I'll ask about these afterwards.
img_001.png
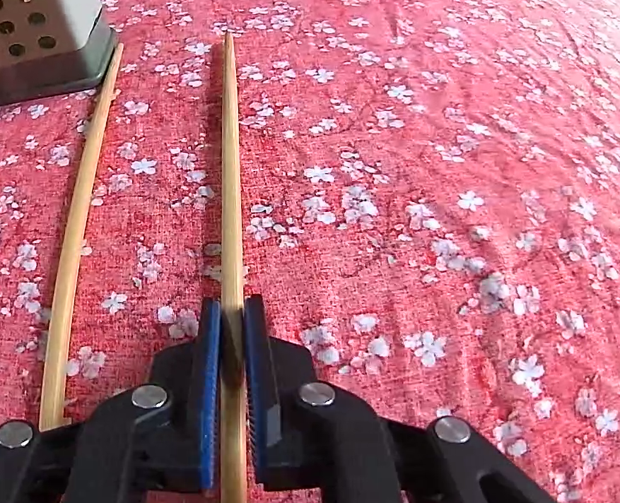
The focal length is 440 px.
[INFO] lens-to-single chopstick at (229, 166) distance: 0.157 m
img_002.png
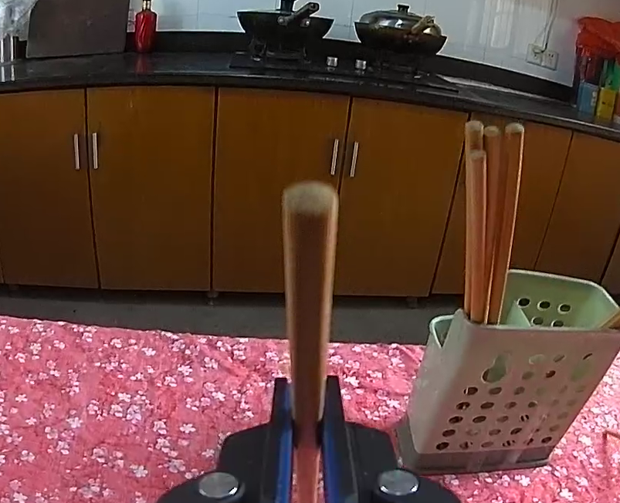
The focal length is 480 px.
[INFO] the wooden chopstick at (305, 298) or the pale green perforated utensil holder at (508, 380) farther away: the pale green perforated utensil holder
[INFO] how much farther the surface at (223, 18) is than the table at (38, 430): 1.325 m
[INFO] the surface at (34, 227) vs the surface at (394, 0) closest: the surface at (34, 227)
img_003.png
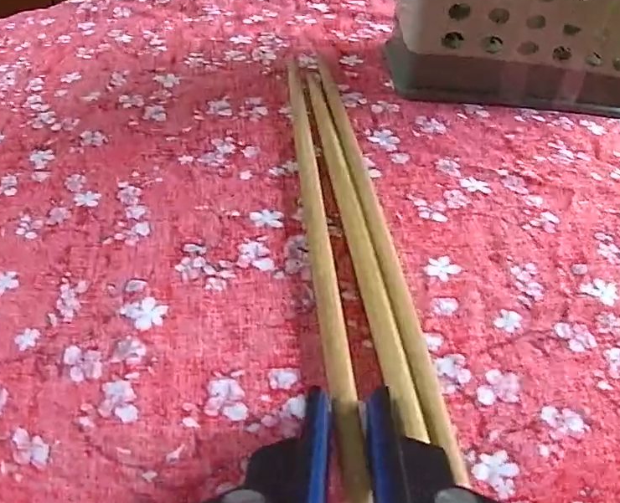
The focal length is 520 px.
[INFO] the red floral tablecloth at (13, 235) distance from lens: 0.165 m
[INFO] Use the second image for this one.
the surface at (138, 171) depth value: 1.295 m
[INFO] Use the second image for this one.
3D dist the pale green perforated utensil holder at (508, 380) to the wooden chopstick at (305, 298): 0.235 m
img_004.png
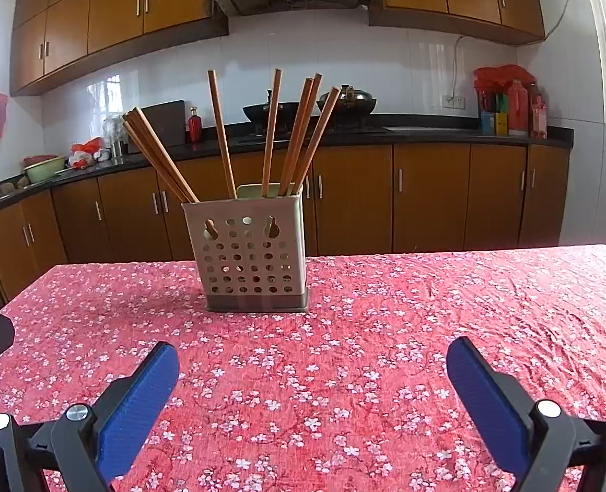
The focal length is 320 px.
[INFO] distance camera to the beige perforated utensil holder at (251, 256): 0.356 m
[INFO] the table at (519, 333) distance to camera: 0.289 m
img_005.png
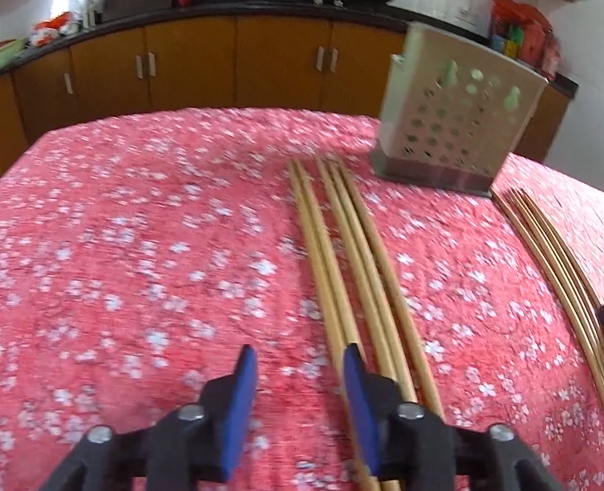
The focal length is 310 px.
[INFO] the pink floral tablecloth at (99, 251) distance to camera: 0.174 m
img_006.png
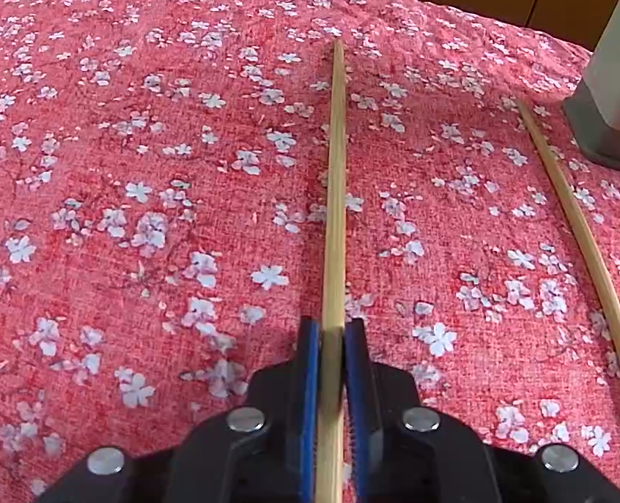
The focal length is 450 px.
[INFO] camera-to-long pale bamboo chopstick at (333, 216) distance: 0.154 m
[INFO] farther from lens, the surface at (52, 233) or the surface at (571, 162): the surface at (571, 162)
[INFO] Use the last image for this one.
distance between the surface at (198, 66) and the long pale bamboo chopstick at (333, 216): 0.113 m
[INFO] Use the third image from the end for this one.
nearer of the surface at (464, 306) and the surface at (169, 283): the surface at (464, 306)
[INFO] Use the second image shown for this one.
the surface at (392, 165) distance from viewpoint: 1.389 m
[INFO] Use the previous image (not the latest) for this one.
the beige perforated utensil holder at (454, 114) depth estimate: 0.217 m
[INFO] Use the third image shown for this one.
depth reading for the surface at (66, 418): 0.123 m
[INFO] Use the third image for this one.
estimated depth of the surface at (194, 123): 0.205 m
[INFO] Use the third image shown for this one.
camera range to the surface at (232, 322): 0.144 m
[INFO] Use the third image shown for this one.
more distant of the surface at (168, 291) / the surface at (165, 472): the surface at (168, 291)
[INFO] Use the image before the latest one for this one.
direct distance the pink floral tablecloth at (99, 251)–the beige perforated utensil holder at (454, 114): 0.282 m
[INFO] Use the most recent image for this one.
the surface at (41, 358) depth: 0.114 m
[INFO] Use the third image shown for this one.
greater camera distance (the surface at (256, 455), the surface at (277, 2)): the surface at (277, 2)
